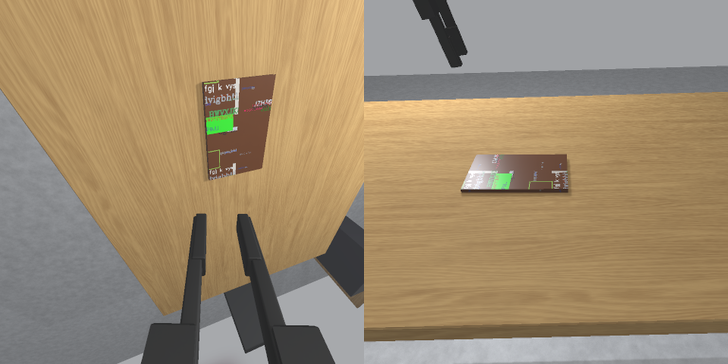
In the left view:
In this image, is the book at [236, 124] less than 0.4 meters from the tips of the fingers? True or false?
True.
